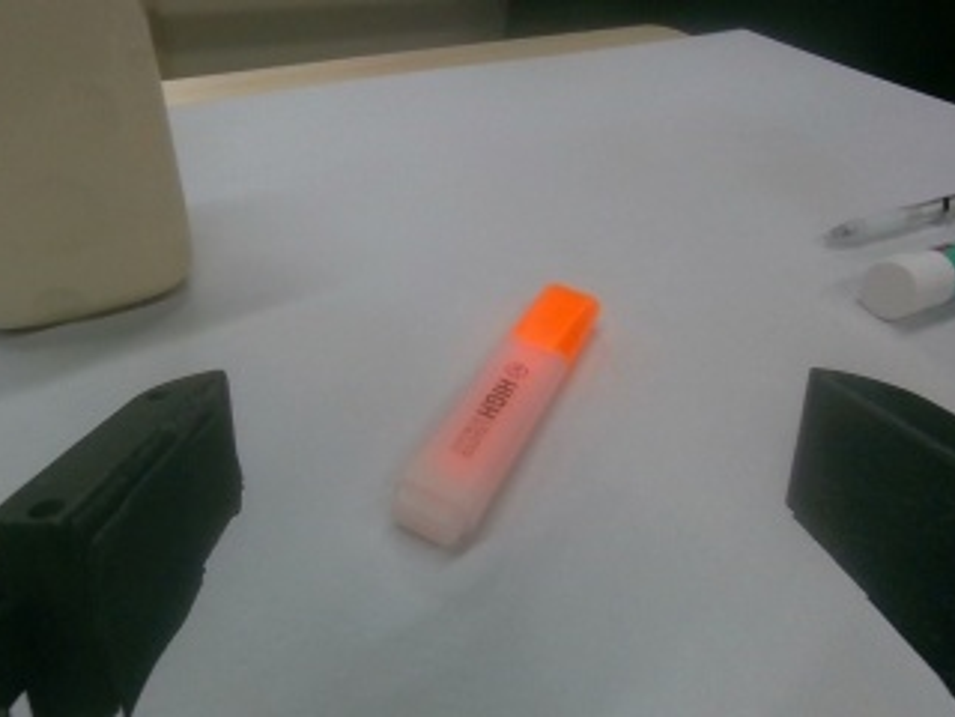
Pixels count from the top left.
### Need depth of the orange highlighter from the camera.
18.1 centimetres

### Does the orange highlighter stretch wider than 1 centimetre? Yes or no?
yes

